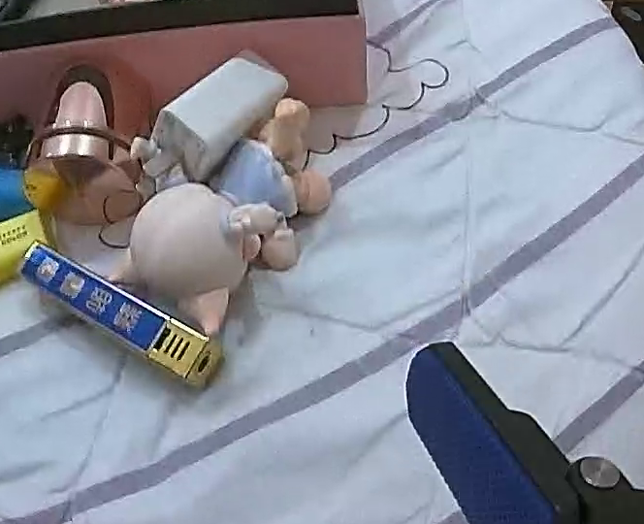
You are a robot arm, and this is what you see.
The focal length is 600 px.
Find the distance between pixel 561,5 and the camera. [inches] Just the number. 10.6
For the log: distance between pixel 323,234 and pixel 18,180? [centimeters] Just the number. 12.3
